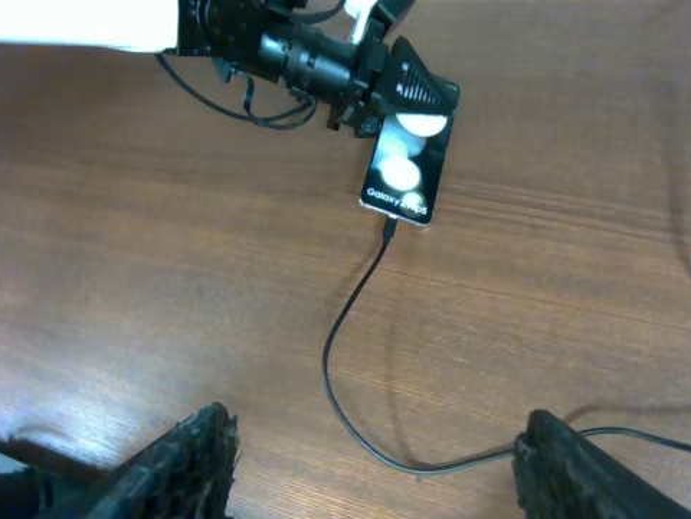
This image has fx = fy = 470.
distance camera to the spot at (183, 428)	81 millimetres.
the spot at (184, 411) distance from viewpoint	449 millimetres.
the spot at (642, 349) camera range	347 millimetres.
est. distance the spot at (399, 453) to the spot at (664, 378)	213 millimetres.
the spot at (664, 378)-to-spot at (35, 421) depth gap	160 millimetres.
